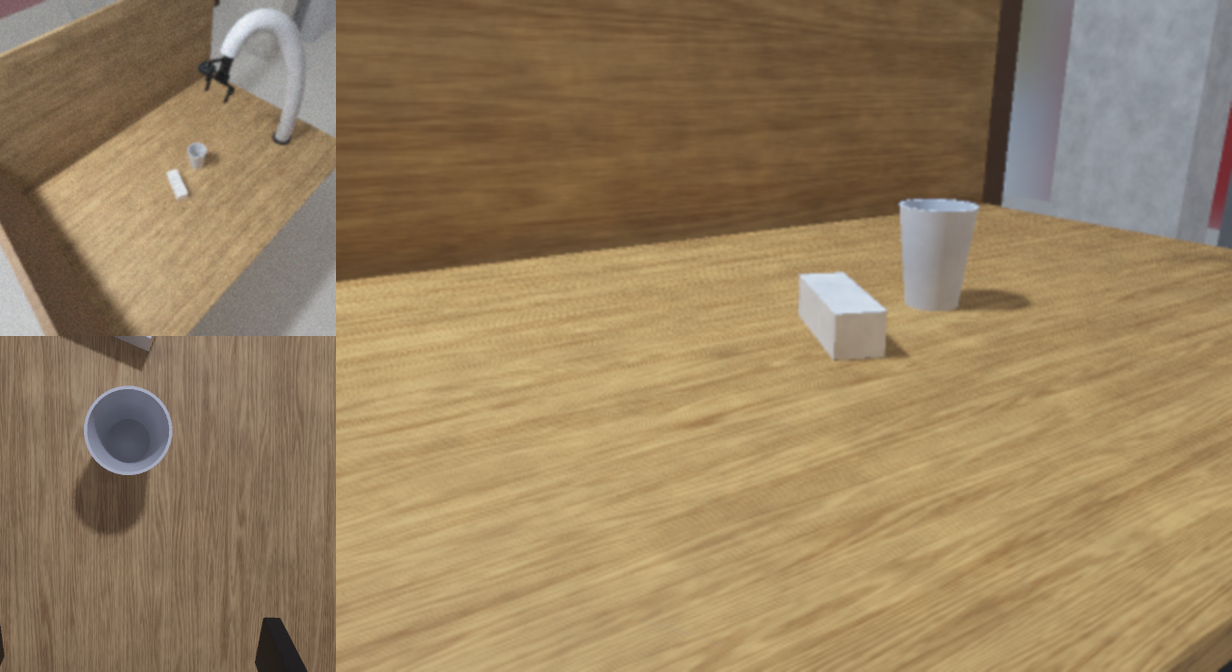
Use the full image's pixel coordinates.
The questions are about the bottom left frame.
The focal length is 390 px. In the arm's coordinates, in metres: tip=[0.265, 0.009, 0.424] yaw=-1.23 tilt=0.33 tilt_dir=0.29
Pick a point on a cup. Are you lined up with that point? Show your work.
Cup: pixel (128, 430)
Going straight down, the gripper lands at: (129, 523)
Offset right in the picture ≈ -0.004 m
Offset up in the picture ≈ 0.116 m
Picture right, in the arm's axes = (cos(yaw), sin(yaw)) = (cos(-1.23), sin(-1.23)) = (0.334, -0.942)
Picture up, in the arm's axes = (-sin(yaw), cos(yaw)) = (0.942, 0.334)
Move = offset right · picture right + offset up · picture up = -0.004 · (0.334, -0.942) + 0.116 · (0.942, 0.334) = (0.108, 0.043) m
New position = tip + move = (0.265, 0.009) + (0.108, 0.043) = (0.373, 0.052) m
Length of the move = √(0.108² + 0.043²) = 0.116 m
Lined up (within 0.02 m)? 0.116 ≥ 0.02, so no
